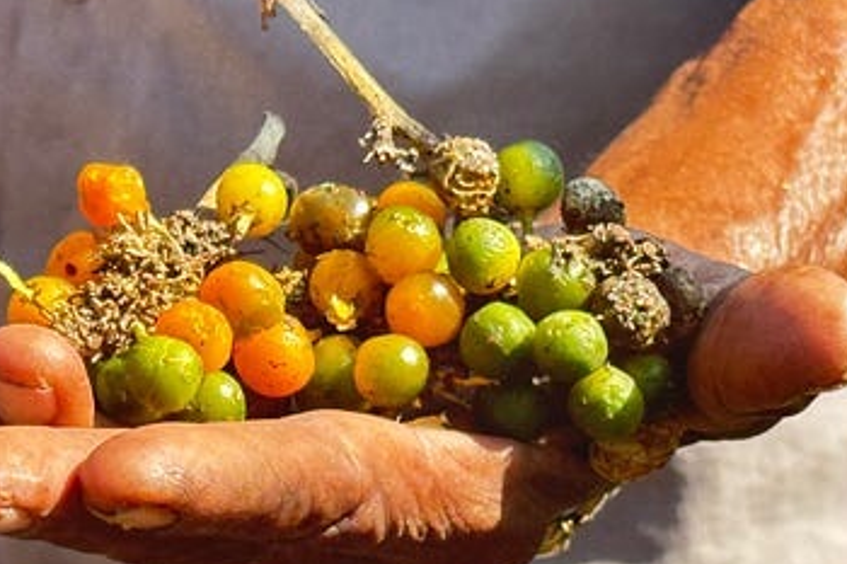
(1) What depth would a depth sensor at the camera report for the shriveled fruit located at x=330, y=219?
Solution: 47.1 centimetres.
(2) Camera distance of the fruit stem located at x=344, y=64?
Solution: 48.7 centimetres.
(3) Depth reading at the spot at pixel x=519, y=175?
Solution: 47.5 centimetres.
(4) Tell me which of the spot at pixel x=66, y=519 and the spot at pixel x=690, y=151 is more distant from the lens.
Solution: The spot at pixel x=690, y=151.
(5) If you measured straight from the shriveled fruit located at x=330, y=219 to the fruit stem located at x=344, y=64 with a ruler, what would you get?
Solution: 3.0 centimetres.
(6) Estimate the distance between the camera and the spot at pixel x=526, y=514.
Solution: 46.0 centimetres.
(7) Find the real distance, not the image one, between the spot at pixel x=526, y=514 and the spot at pixel x=66, y=519.
Solution: 8.1 centimetres.
